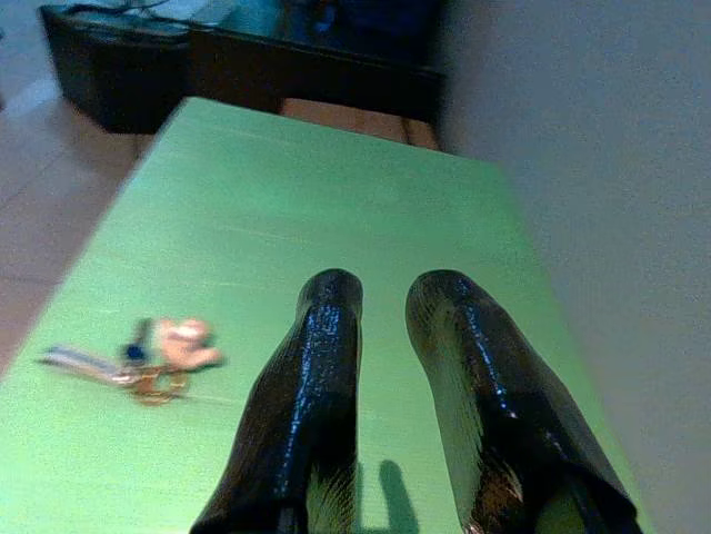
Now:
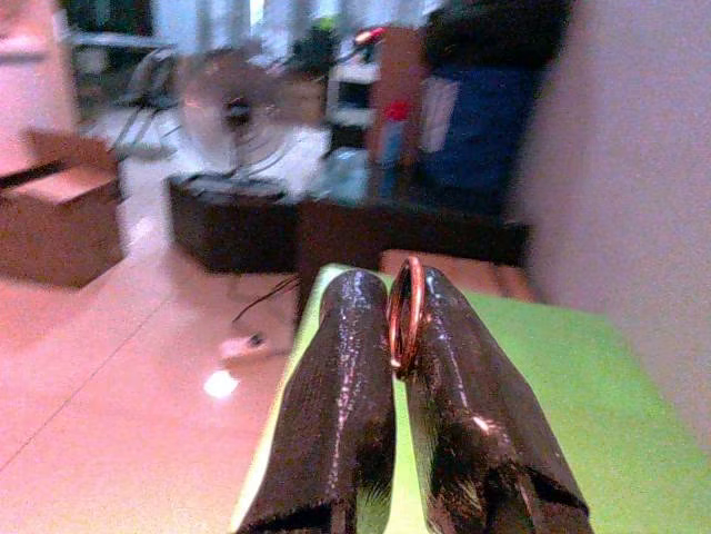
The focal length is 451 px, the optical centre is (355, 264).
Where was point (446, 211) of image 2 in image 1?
[356, 55]
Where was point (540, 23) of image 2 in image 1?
out of view
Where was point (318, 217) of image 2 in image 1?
[211, 55]
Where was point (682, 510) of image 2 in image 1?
hidden
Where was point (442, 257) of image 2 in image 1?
[351, 109]
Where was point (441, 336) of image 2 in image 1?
on the gripper
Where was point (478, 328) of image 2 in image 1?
on the gripper
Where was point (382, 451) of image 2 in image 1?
on the gripper
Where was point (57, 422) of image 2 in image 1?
out of view
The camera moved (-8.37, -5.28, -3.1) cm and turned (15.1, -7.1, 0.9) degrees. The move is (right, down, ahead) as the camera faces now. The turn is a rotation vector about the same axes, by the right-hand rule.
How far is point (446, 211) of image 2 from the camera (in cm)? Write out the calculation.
Same point in image 1: (356, 55)
Lens distortion: small
With the camera's turn undone = (356, 55) rotated by (-15.1, 7.1, -0.9) degrees = (408, 185)
Disparity in x = 408 - 446 = -38 px
Pixels from centre = 408 - 355 = 53 px
Depth = (focal length * move right - pixels from centre * move ahead) / disparity = (451 * (-8.37) - 53 * (-3.1)) / (-38) = (-3774.87 - (-164.3)) / (-38) = -3610.57 / (-38) = 95.0 cm
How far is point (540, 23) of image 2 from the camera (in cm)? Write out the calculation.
Same point in image 1: out of view, so can't triangulate
Estimated depth: about 92.4 cm
